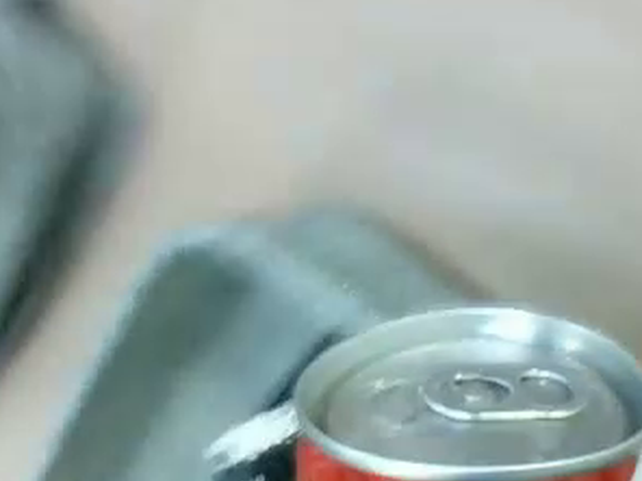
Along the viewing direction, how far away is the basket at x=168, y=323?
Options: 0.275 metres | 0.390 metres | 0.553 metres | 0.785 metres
0.275 metres
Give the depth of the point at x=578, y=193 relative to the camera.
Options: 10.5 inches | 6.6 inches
10.5 inches
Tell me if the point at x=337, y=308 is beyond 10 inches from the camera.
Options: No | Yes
No
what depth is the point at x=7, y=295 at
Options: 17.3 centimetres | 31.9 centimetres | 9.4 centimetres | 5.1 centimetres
31.9 centimetres
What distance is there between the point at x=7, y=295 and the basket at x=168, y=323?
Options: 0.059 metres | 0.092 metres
0.092 metres
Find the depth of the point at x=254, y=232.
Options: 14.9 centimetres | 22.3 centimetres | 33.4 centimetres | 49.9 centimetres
22.3 centimetres
